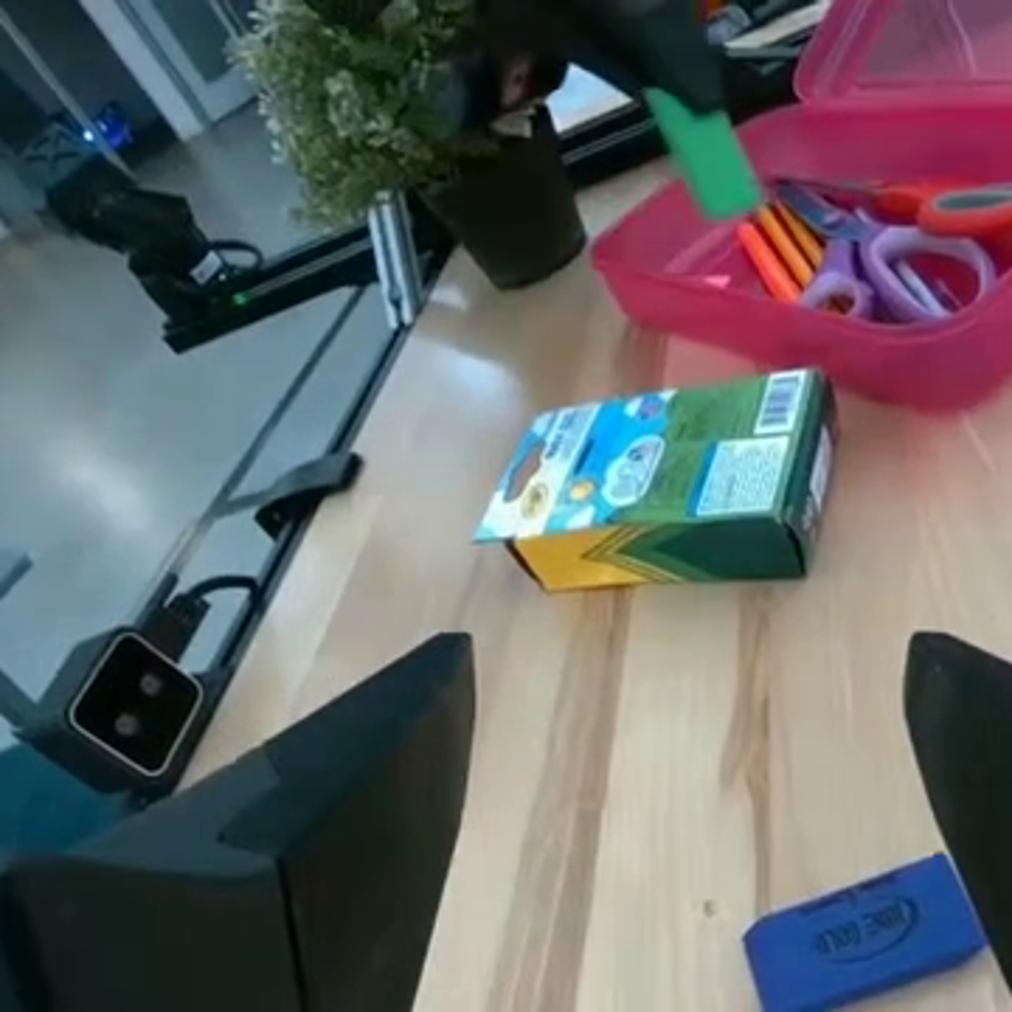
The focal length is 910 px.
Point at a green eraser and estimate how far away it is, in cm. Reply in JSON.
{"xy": [698, 130], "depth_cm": 28.2}
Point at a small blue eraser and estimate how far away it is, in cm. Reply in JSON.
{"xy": [886, 931], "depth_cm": 19.0}
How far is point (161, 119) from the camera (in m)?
4.078
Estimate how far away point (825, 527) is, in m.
0.291
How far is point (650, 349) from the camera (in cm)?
42.0
